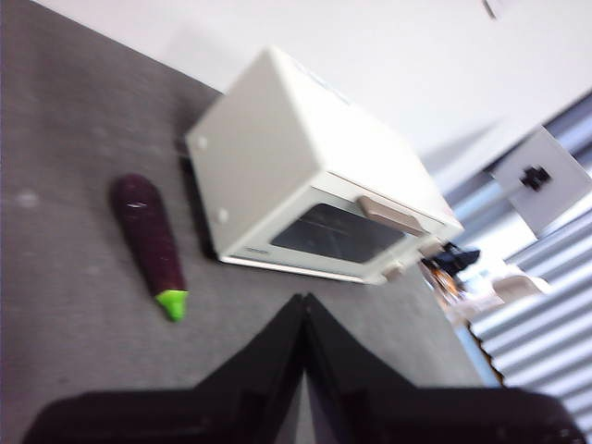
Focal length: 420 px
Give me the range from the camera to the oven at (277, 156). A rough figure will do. 445 mm
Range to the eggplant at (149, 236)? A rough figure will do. 422 mm
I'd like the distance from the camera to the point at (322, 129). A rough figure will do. 448 mm
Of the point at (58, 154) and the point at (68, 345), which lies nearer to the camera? the point at (68, 345)
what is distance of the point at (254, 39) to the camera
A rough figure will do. 736 mm
